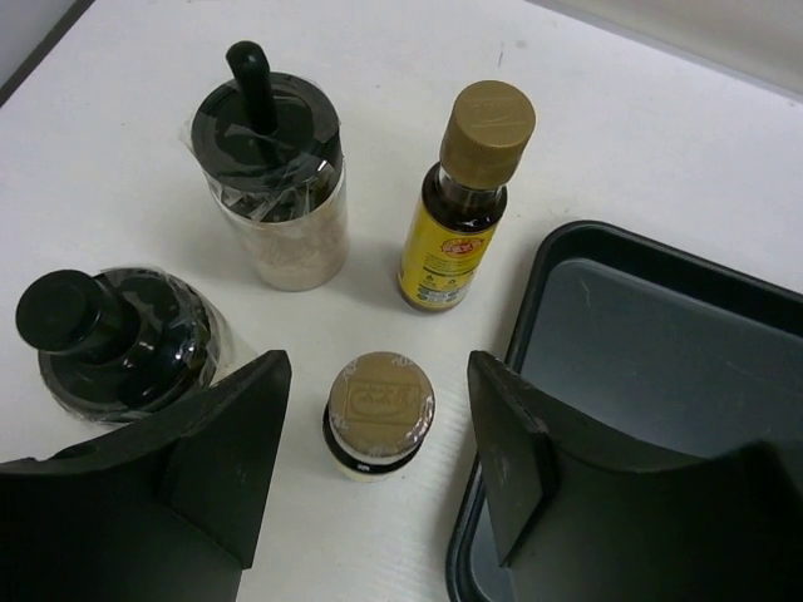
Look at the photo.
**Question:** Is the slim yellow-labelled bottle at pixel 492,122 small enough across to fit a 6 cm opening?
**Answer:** Yes.

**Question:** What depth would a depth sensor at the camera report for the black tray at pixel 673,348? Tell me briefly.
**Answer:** The black tray at pixel 673,348 is at a depth of 30.1 cm.

